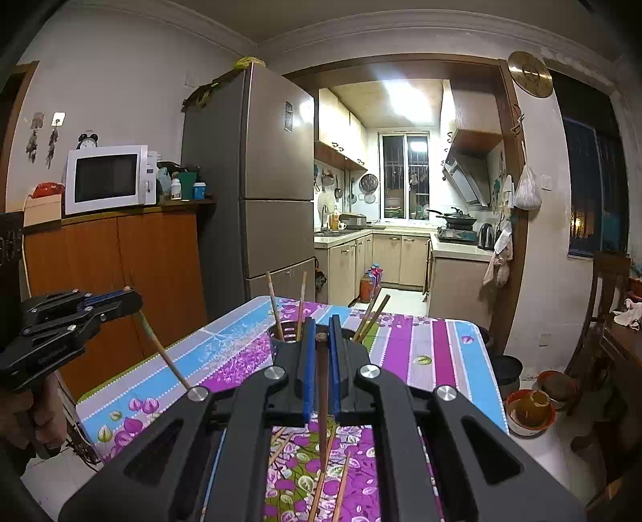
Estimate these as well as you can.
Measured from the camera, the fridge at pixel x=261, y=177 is 1.04 m away.
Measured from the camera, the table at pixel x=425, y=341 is 0.57 m away.
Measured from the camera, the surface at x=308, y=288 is 1.50 m away.
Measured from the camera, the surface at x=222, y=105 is 0.97 m away.
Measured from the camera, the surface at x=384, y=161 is 3.43 m away.
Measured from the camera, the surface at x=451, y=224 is 2.05 m away.
